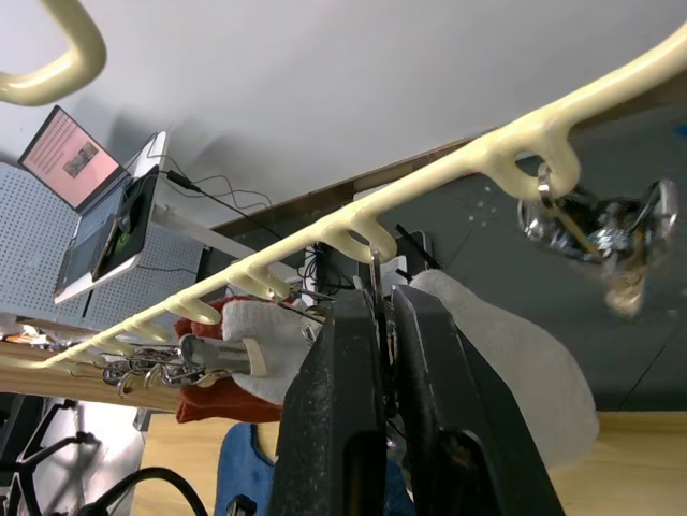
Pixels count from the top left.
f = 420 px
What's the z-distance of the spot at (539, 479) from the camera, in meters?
0.058
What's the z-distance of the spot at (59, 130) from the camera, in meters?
1.173
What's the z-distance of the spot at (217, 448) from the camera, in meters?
0.517
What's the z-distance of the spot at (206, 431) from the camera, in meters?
0.543
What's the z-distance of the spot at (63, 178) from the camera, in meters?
1.270
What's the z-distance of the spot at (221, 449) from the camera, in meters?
0.504
